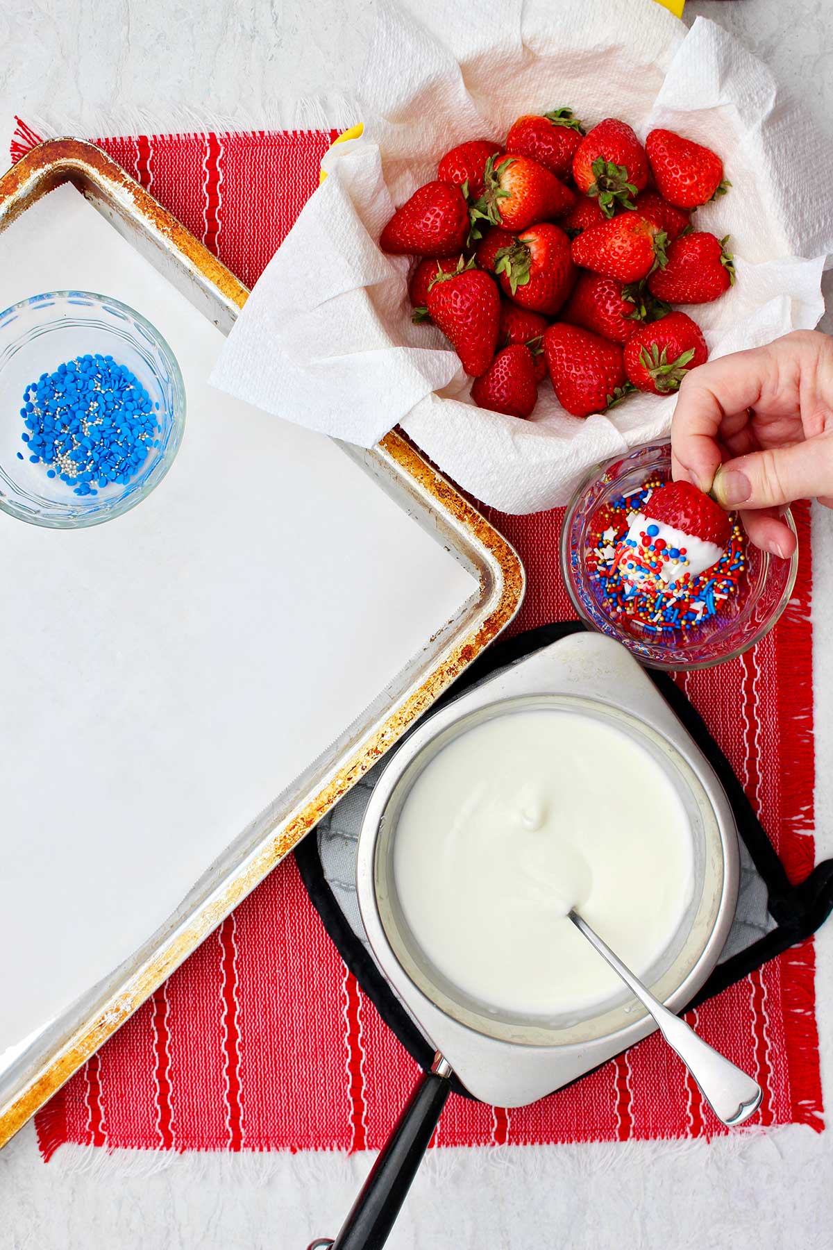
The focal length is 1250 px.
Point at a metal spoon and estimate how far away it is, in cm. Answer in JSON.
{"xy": [688, 1046], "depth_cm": 45.2}
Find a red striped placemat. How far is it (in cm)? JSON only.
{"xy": [275, 949], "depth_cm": 56.2}
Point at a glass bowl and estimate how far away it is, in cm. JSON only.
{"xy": [706, 635], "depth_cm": 53.0}
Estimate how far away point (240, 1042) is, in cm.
56.5
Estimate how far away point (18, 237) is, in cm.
53.5
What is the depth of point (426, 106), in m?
0.508
